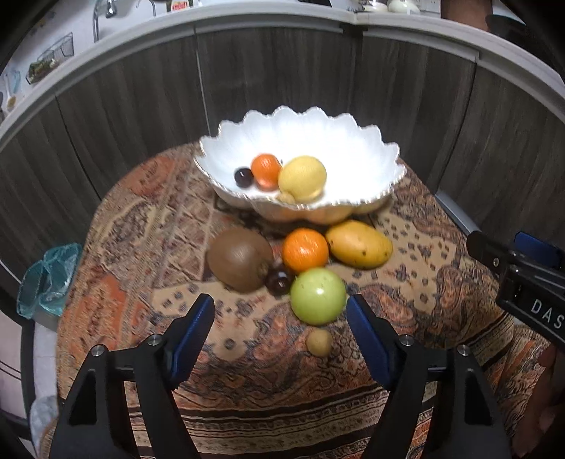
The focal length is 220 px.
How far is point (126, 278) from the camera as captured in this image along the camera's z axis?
0.207 meters

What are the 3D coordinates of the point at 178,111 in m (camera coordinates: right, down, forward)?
(-0.257, -0.328, 0.436)

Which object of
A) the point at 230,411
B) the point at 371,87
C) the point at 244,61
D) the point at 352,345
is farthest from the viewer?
the point at 371,87

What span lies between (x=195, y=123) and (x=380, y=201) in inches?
19.79

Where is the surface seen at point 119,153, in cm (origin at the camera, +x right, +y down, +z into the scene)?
(-43.9, -23.8, 43.6)

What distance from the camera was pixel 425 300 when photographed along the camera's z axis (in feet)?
0.610

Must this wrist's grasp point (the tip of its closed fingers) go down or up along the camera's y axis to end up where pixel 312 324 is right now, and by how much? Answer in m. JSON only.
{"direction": "down", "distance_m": 0.035}

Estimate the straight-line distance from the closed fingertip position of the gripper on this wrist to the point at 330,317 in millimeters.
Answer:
60

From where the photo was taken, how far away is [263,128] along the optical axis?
35.5 cm

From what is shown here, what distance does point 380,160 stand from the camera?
28.3 cm

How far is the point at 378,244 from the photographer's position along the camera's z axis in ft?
0.661

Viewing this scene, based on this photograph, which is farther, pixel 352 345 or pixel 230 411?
pixel 352 345

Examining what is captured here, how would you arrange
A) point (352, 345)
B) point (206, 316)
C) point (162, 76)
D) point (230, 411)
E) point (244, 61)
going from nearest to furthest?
point (206, 316)
point (230, 411)
point (352, 345)
point (162, 76)
point (244, 61)

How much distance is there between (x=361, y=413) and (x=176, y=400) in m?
0.154

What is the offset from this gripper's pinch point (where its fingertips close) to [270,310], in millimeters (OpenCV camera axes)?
(-8, 30, 61)

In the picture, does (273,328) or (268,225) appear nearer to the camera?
(273,328)

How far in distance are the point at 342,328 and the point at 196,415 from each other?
5.85 inches

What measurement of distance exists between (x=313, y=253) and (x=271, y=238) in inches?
2.61

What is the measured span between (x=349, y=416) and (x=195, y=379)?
13.1cm

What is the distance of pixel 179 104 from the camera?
0.422 meters

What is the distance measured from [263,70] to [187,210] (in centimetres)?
43.2

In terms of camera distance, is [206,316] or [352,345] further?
[352,345]

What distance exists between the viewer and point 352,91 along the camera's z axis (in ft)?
1.750

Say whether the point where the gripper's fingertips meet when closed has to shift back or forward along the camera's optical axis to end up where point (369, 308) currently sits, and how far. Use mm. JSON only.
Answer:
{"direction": "back", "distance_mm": 36}

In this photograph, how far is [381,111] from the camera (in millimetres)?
465

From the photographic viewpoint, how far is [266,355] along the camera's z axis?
0.164 m

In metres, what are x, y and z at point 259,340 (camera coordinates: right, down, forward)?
(-0.018, 0.086, 0.173)
